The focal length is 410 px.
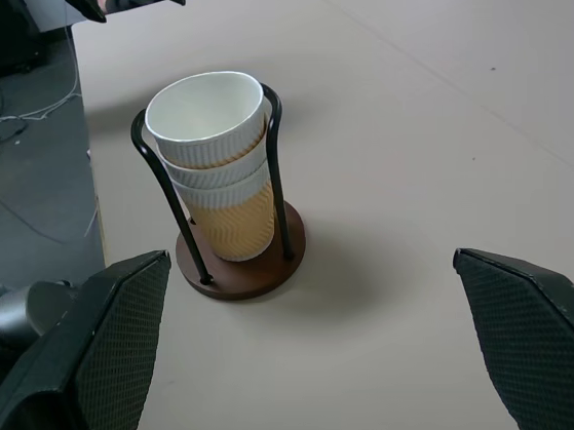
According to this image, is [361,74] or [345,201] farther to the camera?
[361,74]

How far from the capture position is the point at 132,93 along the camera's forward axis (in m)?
0.477

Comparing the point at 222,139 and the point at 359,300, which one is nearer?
the point at 222,139

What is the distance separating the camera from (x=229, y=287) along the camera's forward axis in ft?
0.920

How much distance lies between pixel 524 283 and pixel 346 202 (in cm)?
25.1

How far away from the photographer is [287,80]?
0.459 m

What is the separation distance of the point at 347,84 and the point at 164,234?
0.253 m

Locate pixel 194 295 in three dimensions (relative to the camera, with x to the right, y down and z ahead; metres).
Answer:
(-0.066, 0.057, 0.286)

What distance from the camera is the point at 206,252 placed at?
0.302 metres

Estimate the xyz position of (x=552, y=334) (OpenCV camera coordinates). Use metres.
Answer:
(0.045, 0.020, 0.069)

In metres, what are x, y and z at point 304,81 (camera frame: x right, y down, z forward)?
(0.019, -0.148, 0.453)

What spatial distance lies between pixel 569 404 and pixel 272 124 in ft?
0.627

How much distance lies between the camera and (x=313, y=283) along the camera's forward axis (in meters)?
0.282

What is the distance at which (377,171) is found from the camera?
0.347 meters

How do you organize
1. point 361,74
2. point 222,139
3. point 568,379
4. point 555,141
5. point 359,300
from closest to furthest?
point 568,379 → point 222,139 → point 359,300 → point 555,141 → point 361,74

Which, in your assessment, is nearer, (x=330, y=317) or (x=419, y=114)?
(x=330, y=317)

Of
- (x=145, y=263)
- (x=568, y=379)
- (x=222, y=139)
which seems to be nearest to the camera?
(x=568, y=379)

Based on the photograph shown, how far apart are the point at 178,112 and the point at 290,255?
0.122 meters

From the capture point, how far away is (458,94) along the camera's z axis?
15.95 inches

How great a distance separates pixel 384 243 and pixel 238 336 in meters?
0.123

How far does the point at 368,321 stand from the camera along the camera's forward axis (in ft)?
0.854

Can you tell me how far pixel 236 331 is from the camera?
265mm
